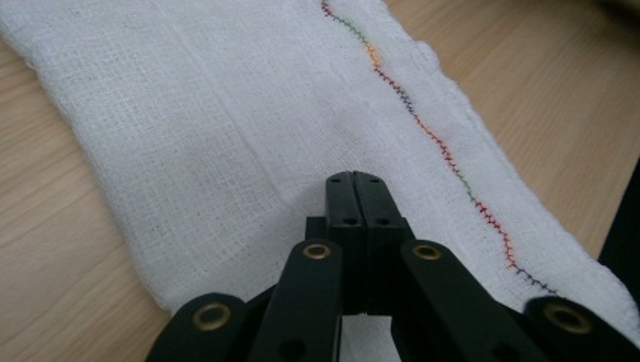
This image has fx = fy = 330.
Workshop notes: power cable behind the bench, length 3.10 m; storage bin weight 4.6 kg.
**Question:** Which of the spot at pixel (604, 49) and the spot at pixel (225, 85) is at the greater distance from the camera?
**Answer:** That's the spot at pixel (604, 49).

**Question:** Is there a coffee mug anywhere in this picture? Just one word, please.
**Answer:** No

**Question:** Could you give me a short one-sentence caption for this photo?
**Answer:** A black gripper hovers over a white cloth with colorful stitching on a wooden surface.

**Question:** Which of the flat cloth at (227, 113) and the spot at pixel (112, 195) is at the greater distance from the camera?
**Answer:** My answer is the flat cloth at (227, 113).

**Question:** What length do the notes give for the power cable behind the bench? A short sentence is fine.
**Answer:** The notes give the power cable's length as 3.10 m.

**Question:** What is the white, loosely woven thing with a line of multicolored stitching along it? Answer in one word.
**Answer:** Cloth

